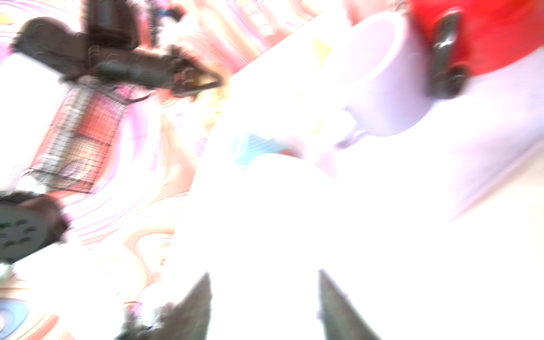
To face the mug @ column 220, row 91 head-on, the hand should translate 0.08 m to the left and 0.04 m up.
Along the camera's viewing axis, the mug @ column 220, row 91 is 0.41 m out.
